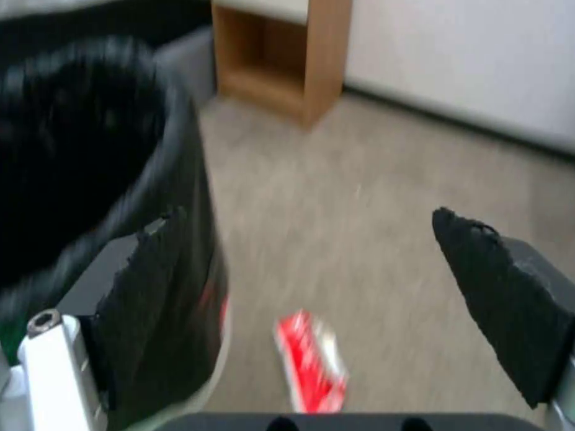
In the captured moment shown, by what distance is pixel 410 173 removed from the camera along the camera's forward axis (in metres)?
0.920

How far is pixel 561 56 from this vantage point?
895mm

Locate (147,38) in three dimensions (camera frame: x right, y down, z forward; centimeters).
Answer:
(-43.2, -41.0, 92.7)

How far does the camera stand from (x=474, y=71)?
1.017 meters

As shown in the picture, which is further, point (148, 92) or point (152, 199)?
point (148, 92)

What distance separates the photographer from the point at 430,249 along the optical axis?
72.2 cm

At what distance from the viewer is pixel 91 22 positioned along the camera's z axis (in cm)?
78.3

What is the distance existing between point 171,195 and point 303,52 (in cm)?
117.6

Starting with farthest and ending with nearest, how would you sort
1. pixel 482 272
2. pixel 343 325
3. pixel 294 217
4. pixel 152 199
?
pixel 294 217 → pixel 343 325 → pixel 152 199 → pixel 482 272

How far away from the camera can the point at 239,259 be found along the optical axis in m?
0.682

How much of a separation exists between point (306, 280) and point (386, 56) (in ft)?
2.673

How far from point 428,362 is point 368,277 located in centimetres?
17.1

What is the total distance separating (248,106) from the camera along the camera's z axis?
1167 mm

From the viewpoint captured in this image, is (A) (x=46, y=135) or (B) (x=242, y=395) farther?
(B) (x=242, y=395)

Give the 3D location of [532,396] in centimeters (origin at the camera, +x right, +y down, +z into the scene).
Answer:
(6.5, 3.6, 8.0)

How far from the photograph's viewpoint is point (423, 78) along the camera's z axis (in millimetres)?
1104

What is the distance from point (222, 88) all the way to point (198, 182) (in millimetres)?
1020
